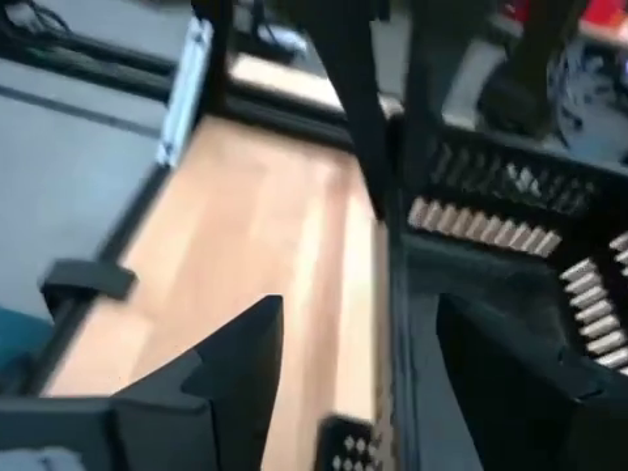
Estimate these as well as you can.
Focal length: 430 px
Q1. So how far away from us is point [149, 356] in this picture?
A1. It's roughly 28.9 centimetres from the lens.

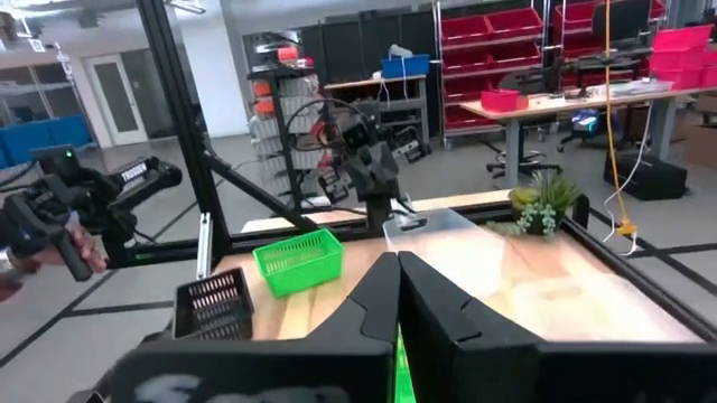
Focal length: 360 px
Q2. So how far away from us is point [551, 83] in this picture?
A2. It's roughly 279.6 centimetres from the lens.

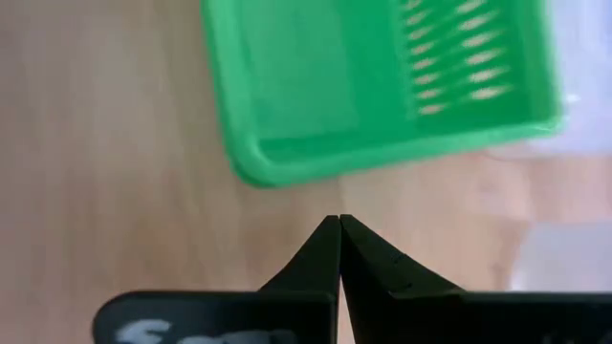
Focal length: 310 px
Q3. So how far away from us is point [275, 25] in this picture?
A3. It's roughly 12.8 centimetres from the lens.

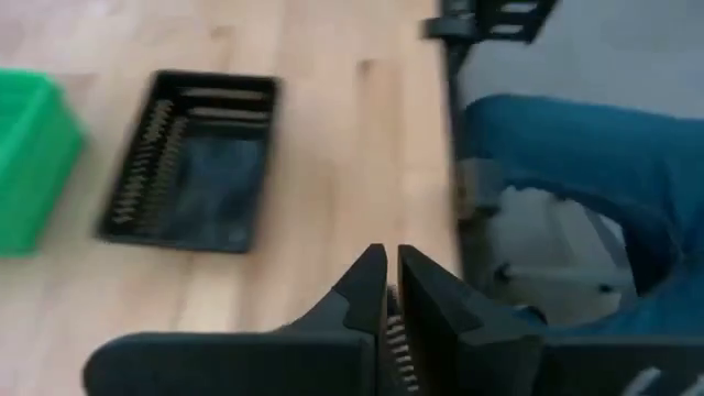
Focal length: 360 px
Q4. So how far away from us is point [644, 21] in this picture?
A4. It's roughly 155.7 centimetres from the lens.

